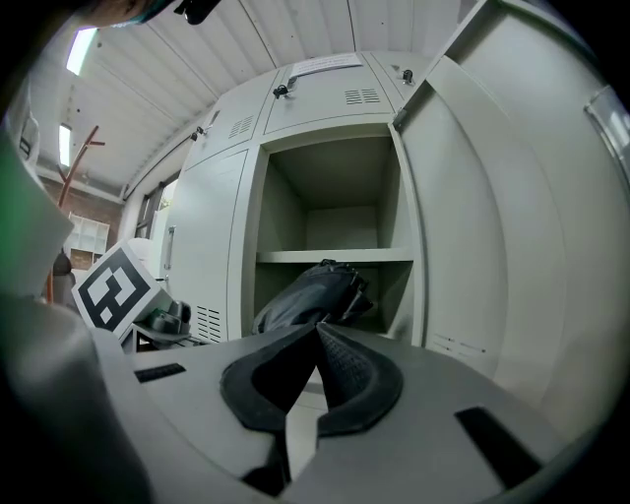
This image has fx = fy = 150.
The z-distance from the camera to pixel x=218, y=296 is 22.3 centimetres.
From the locker near x=335, y=196 to pixel x=218, y=296 it is 47.1 centimetres.
The umbrella near x=313, y=294 is at a depth of 13.9 centimetres.
Comparing pixel x=402, y=299 with the locker near x=335, y=196, the nearer to the camera is pixel x=402, y=299.
Of the two, pixel x=440, y=299 and pixel x=251, y=208, the one nearest the camera is pixel x=440, y=299.
Pixel x=382, y=121 appears at a camera distance of 19.6 centimetres.
